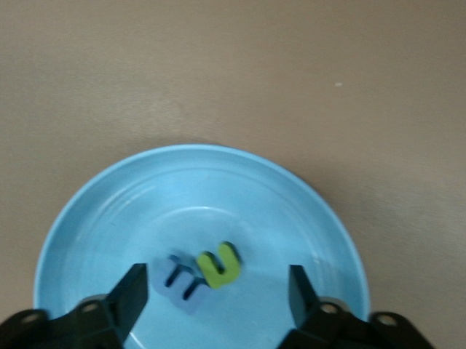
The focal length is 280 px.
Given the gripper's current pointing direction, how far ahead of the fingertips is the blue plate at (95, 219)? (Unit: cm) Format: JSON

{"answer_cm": 1.6}

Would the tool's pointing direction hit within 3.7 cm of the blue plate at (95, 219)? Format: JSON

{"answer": false}

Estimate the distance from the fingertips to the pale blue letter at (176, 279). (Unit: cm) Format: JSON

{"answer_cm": 3.3}

